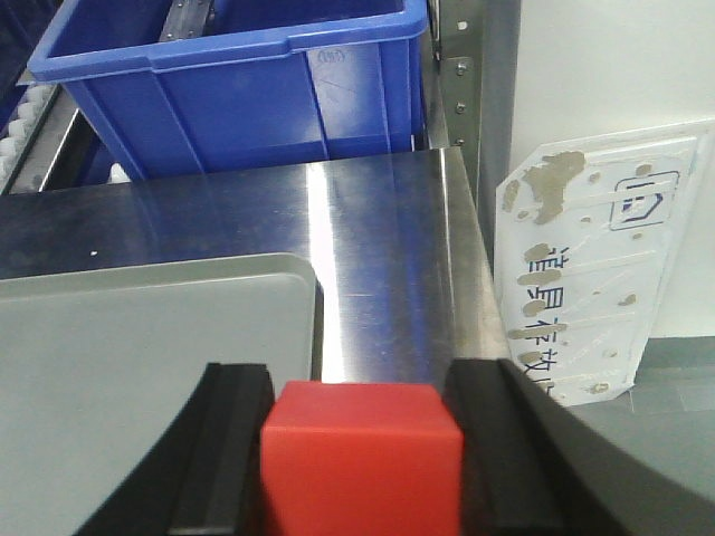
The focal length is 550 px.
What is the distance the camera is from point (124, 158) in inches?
22.57

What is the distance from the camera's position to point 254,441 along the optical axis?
8.9cm

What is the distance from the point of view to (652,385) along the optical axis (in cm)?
119.7

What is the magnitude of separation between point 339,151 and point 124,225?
22.1 cm

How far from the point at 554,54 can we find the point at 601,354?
2.104 feet

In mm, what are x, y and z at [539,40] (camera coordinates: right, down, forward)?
(225, -256, 693)

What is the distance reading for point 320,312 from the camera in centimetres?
42.1

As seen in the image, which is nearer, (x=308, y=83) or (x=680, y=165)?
(x=308, y=83)

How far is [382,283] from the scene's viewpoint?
434 mm

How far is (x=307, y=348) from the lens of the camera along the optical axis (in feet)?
1.268

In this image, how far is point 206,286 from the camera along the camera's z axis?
1.501 ft

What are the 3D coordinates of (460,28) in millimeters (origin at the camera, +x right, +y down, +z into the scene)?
(115, -242, 618)

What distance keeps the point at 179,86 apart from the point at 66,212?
0.180m

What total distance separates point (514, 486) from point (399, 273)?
0.360 meters

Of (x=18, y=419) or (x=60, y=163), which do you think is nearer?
(x=18, y=419)

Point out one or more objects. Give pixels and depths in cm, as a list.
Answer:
- red block [360,463]: 9.1 cm
- white placard [591,279]: 95.7 cm
- large bin [247,79]: 50.4 cm

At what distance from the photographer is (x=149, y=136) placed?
555 millimetres

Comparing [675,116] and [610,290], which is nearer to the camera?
[675,116]
